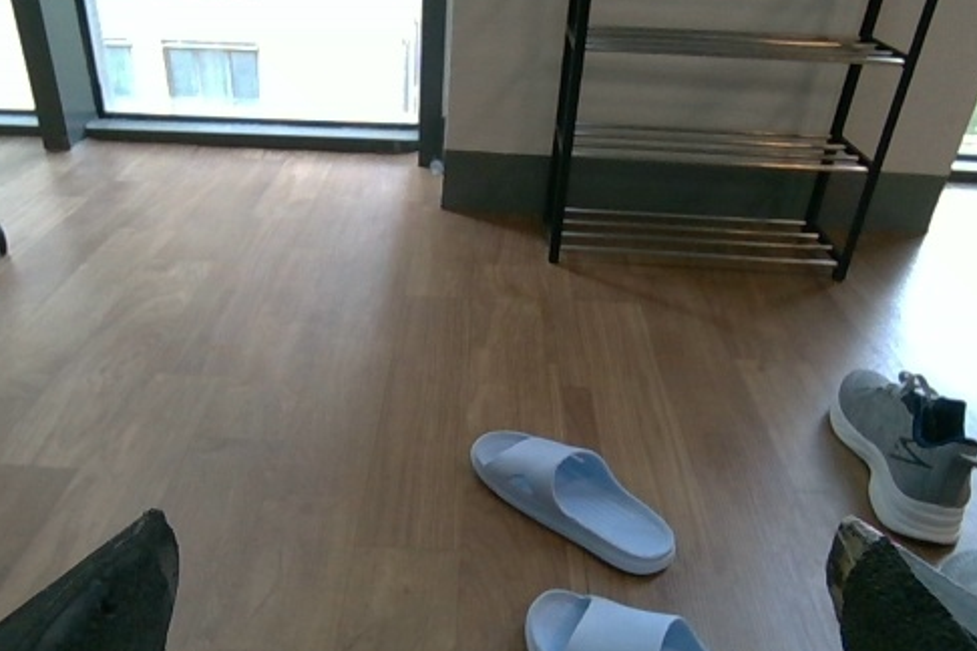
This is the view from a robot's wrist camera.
[request] check: width of the grey sneaker @ 903,428 < 20 cm? True or false?
[reply] true
